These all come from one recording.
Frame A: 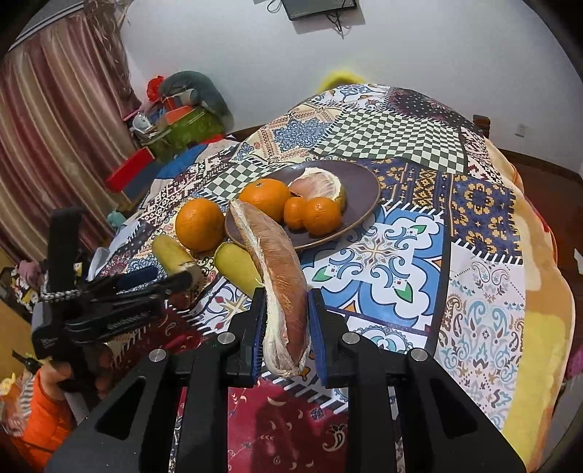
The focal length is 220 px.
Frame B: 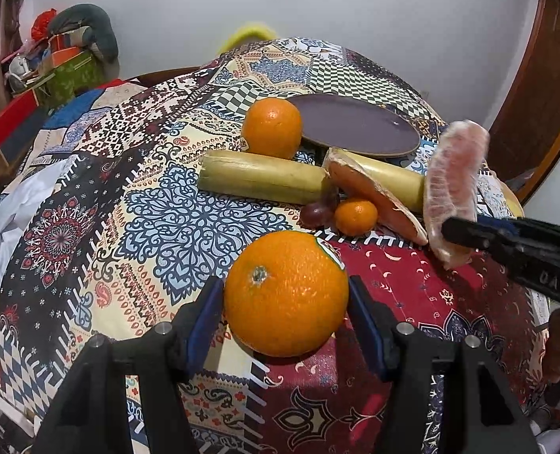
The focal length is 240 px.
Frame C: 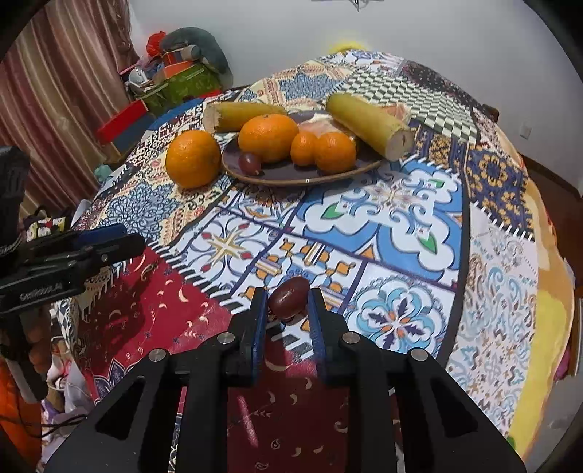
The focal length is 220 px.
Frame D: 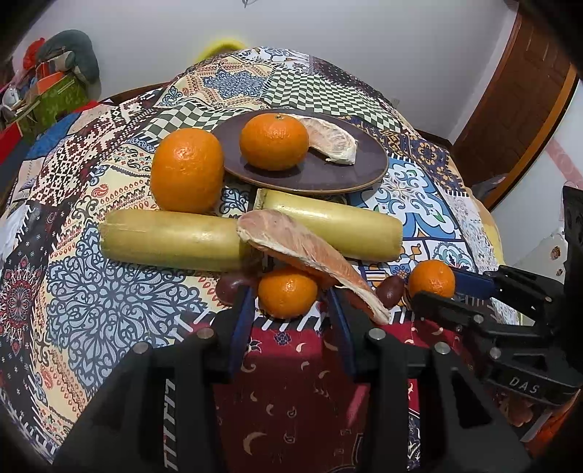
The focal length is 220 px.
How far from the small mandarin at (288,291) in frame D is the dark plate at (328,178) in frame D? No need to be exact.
Around 0.13 m
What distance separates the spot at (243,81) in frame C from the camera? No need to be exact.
Around 1.37 m
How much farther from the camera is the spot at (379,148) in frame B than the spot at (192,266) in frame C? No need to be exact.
0.09 m
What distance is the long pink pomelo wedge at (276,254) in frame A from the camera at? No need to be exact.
Around 0.12 m
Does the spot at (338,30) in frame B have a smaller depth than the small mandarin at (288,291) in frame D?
Nope
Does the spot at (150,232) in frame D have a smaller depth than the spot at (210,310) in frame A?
Yep
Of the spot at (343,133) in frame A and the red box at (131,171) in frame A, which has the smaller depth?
The spot at (343,133) in frame A
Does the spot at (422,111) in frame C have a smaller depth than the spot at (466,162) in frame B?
Nope
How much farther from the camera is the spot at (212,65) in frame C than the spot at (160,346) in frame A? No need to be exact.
1.01 m
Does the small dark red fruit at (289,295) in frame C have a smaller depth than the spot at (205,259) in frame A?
Yep
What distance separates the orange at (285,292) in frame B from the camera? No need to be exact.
Around 0.10 m
